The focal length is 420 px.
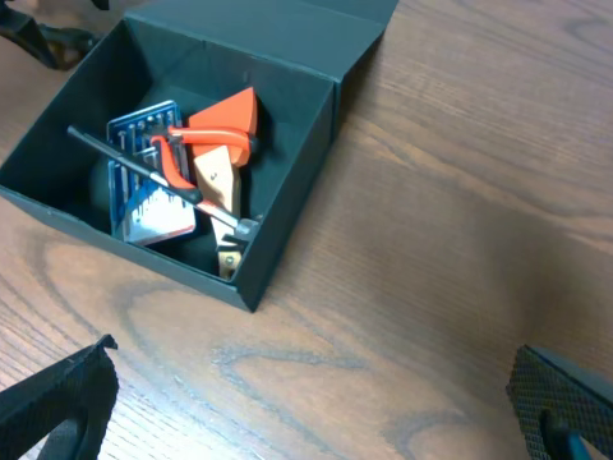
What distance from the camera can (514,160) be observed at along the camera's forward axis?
1.276ft

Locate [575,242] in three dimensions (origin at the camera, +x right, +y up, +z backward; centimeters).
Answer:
(23.4, -1.1, -35.6)

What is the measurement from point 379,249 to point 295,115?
5.71 inches

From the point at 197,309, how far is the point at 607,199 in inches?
14.77

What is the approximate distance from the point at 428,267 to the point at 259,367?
159mm

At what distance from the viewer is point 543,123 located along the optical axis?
1.335 ft

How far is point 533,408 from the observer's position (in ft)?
0.283

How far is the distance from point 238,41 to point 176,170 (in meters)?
0.121

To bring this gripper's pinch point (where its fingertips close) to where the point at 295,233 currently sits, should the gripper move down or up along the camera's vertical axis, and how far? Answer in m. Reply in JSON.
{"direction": "up", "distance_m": 0.032}

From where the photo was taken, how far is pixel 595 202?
37.2cm

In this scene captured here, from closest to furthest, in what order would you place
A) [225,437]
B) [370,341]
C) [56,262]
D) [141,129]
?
1. [225,437]
2. [370,341]
3. [56,262]
4. [141,129]

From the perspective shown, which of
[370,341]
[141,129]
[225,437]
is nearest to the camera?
[225,437]

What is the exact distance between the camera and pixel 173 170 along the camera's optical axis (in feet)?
1.050

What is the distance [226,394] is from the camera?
30.8 cm

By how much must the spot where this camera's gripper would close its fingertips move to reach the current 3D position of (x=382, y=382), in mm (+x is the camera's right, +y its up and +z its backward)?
(57, -80, -216)

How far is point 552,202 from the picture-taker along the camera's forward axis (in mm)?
372

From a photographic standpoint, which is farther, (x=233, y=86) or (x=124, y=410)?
(x=233, y=86)

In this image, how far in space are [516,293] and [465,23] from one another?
31.0 centimetres

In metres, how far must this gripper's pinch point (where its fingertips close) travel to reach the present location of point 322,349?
0.234

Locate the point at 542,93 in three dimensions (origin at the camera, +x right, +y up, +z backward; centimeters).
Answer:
(24.3, 14.0, -42.2)

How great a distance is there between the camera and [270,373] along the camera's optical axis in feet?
1.029

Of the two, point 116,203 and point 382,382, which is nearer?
point 382,382

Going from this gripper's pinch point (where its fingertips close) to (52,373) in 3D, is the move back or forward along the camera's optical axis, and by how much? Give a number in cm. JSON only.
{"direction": "back", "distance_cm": 1.7}

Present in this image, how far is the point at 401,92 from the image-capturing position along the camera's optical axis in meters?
0.421

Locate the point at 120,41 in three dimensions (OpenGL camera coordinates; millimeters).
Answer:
(-163, 166, -362)

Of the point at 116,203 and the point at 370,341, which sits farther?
the point at 116,203

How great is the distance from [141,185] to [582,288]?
381 millimetres
